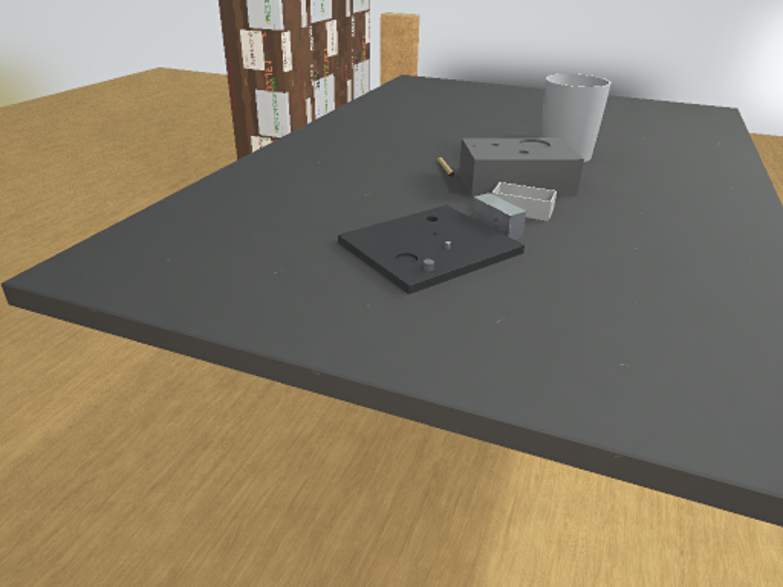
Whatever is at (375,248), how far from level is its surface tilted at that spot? ~1°
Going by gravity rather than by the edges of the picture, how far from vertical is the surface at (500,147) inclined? ~90°
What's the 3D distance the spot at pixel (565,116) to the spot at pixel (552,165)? ~16.6cm
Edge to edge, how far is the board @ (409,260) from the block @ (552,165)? ~6.8cm
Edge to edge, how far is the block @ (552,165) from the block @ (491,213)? ~7.1cm
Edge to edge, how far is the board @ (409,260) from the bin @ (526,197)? ~5.5cm
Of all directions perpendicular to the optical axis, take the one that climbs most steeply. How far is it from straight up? ~31°
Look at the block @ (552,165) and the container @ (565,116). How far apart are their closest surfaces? ~5.3cm
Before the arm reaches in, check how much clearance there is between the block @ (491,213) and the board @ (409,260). ~0.6cm
